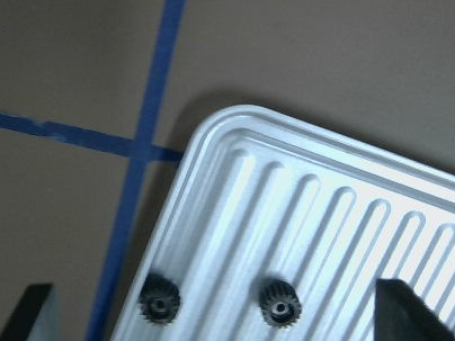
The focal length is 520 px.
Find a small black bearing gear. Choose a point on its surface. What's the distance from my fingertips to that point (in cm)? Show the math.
Where the fingertips would meet: pixel (211, 293), depth ~ 16.0 cm
Small black bearing gear: pixel (160, 301), depth ~ 28.2 cm
Forward = object depth - fingertip depth = 28.2 - 16.0 = 12.2 cm
Right of the fingertips ~ -1.9 cm
Down from the fingertips ~ 4.8 cm
Total distance = sqrt(forward**2 + right**2 + down**2) = sqrt(12.2**2 + (-1.9)**2 + 4.8**2) = 13.2 cm
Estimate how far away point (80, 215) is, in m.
0.281
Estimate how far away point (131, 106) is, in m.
0.269
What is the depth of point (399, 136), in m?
0.271
